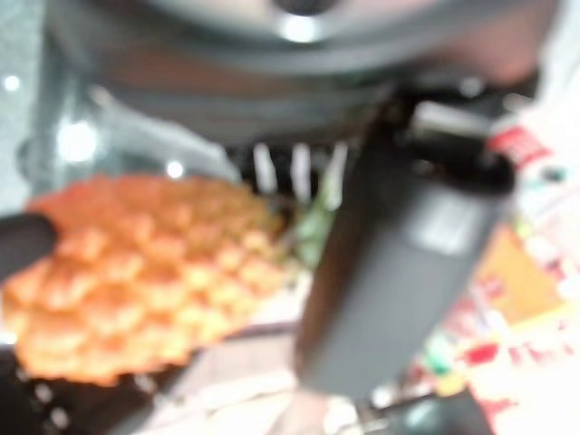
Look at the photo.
**Which one is more distant from the lens: the point at [46, 108] or the point at [281, 267]?**
the point at [46, 108]

**Please compute the straight-line distance between the point at [276, 166] and the point at [72, 317]. Give it in mm.**
roughly 99 millimeters

**Say which is more distant from the camera: the point at [72, 317] or the point at [276, 166].**
the point at [276, 166]

**farther from camera: the point at [312, 163] than the point at [36, 148]? Yes or no?**
no

**Work out how far the point at [33, 265] is from the camera's viewpoint. Give it in mm.**
roughly 88 millimeters

